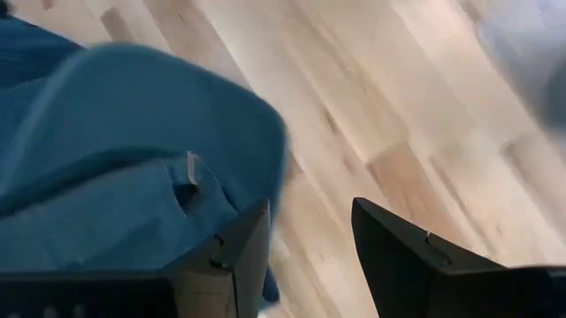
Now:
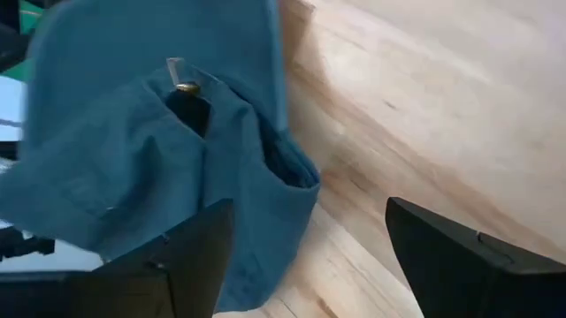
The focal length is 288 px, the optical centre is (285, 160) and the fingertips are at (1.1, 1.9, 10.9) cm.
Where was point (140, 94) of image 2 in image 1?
[162, 176]
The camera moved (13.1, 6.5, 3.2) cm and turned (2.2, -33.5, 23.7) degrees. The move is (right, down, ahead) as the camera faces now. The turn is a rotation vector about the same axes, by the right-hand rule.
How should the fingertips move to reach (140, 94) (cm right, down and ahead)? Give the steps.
In image 1: (162, 176)
Lens distortion: small
Without the rotation = (162, 176) rotated by (-2.2, 33.5, -23.7) degrees = (351, 197)
Disparity in x = 351 - 140 = 211 px
Pixels from centre = 351 - 285 = 66 px
Depth = (focal length · move right - pixels from centre · move ahead) / disparity = (288 · 13.1 - 66 · 3.2) / 211 = (3772.8 - 211.2) / 211 = 3561.6 / 211 = 16.9 cm
Right of the camera = (x - centre x) · depth / focal length = (140 - 285) · 16.9 / 288 = -8.5 cm
Down from the camera = (y - centre y) · depth / focal length = (94 - 160) · 16.9 / 288 = -3.9 cm
From the fingertips = (right, down, depth) - fingertips = (-8.5, -3.9, 16.9) - (1.1, 1.9, 10.9) = (-9.6, -5.8, 6.0) cm
Between the fingers? no
